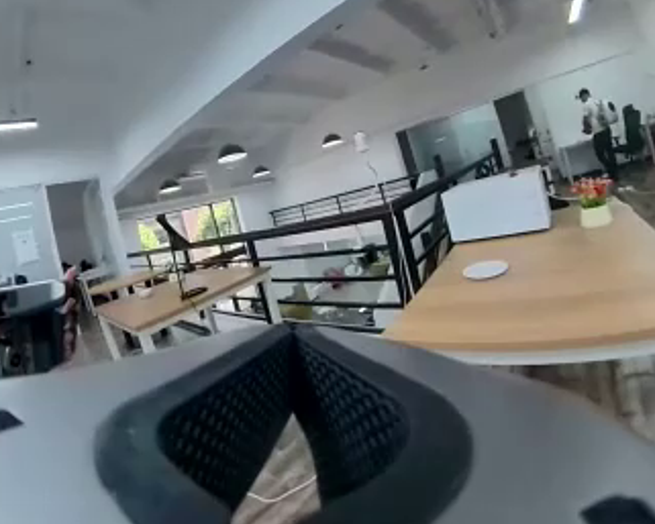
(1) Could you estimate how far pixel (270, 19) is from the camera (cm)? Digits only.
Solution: 159.2
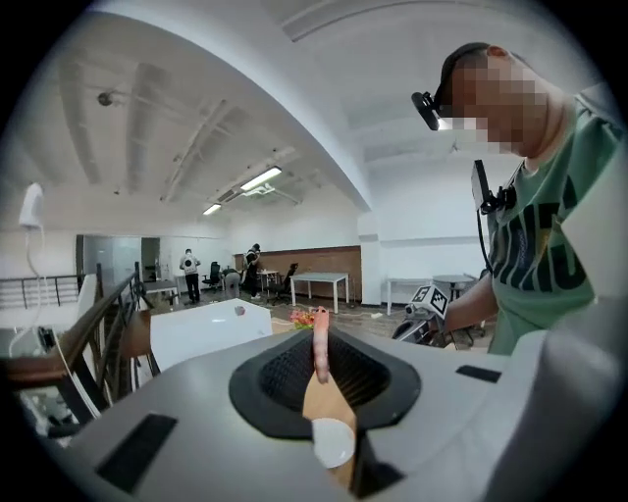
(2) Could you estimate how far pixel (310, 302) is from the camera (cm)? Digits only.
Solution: 363.2
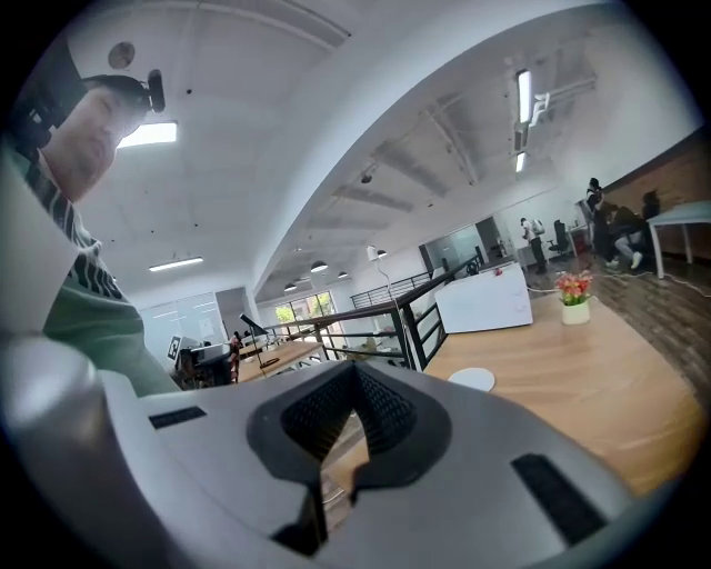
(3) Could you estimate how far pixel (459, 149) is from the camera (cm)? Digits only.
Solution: 281.4
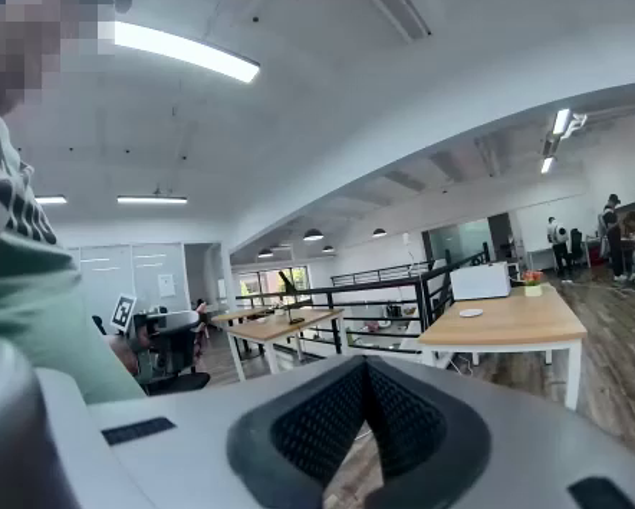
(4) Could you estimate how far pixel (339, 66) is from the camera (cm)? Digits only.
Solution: 226.2
